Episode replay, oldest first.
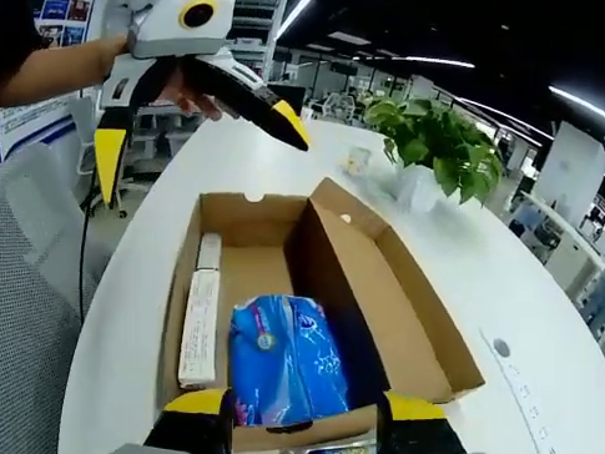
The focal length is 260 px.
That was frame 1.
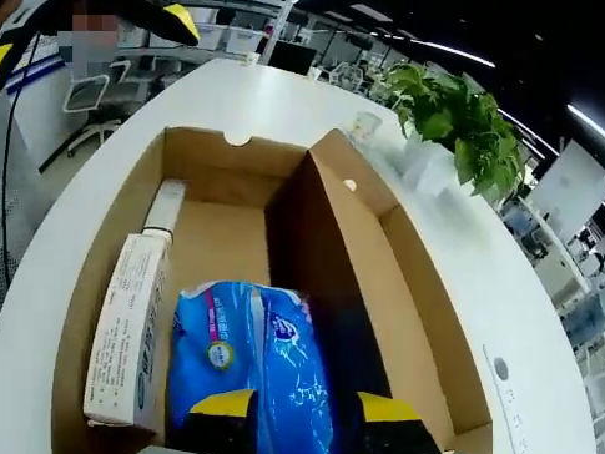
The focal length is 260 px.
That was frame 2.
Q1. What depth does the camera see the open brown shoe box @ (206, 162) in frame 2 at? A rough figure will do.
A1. 26 centimetres

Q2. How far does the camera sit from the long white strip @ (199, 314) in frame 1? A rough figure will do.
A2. 20 centimetres

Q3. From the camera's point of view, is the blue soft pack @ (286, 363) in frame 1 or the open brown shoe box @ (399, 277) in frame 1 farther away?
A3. the open brown shoe box

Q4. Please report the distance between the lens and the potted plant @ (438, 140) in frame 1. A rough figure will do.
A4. 53 centimetres

